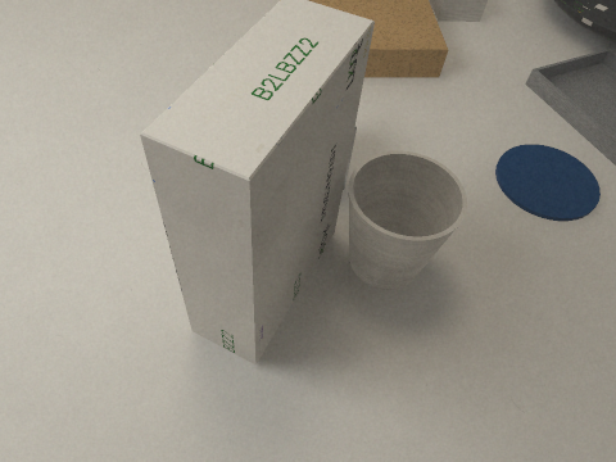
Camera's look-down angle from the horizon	53 deg
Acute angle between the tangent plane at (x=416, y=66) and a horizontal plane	90 deg
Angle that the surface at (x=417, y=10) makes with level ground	0 deg
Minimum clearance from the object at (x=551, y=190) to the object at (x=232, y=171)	0.157 m
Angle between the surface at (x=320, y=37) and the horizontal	0 deg
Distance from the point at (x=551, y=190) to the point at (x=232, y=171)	0.348 m
